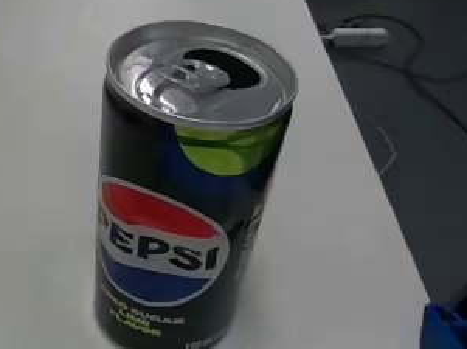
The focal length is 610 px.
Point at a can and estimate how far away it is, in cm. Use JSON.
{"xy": [190, 143], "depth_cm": 15.1}
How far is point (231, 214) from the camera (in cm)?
16.9
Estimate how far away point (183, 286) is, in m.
0.184
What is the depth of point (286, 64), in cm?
17.5
